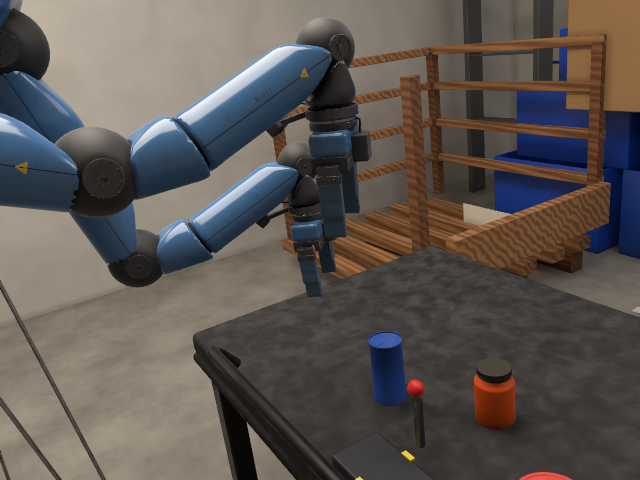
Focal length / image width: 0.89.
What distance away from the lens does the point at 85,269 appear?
3.58 m

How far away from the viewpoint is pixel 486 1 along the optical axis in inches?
188.78

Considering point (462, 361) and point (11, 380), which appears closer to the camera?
point (462, 361)

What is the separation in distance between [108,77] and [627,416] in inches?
128.04

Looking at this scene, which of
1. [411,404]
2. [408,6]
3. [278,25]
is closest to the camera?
[411,404]

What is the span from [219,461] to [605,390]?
142.9 centimetres

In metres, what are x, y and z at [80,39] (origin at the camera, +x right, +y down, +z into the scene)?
(-1.373, -1.149, 3.270)

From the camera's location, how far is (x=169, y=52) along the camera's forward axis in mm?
3544

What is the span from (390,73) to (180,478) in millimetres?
3411

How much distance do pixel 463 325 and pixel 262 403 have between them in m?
0.66

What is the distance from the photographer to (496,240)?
2583 mm

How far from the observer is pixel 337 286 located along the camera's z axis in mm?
1671

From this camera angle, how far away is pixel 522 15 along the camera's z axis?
4.91 meters

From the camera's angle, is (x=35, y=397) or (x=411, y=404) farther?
(x=35, y=397)

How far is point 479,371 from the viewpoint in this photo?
3.275ft

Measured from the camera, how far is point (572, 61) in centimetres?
302.8

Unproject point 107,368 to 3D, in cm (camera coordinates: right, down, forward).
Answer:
(-103.7, 62.7, 278.5)

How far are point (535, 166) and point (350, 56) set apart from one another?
9.886 feet

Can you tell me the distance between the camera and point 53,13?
3.17m

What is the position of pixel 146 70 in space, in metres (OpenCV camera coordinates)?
(-1.064, -1.039, 3.497)

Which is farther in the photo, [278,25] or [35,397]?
[278,25]

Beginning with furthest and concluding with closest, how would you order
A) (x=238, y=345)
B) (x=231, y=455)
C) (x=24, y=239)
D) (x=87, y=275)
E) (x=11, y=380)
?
(x=87, y=275) → (x=24, y=239) → (x=11, y=380) → (x=231, y=455) → (x=238, y=345)

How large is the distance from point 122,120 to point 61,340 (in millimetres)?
1348
